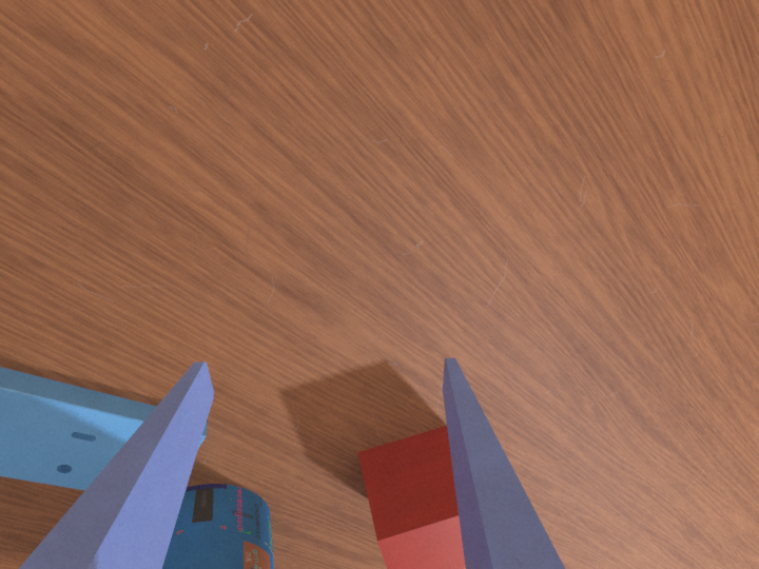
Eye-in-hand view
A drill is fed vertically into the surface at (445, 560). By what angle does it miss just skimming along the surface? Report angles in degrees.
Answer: 90
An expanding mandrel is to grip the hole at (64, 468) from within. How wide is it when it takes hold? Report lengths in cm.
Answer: 0.6
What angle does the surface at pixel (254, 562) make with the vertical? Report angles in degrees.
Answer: 2
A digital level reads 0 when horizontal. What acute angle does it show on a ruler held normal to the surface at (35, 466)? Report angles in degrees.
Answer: 90
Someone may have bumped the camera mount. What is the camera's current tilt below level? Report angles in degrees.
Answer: 55
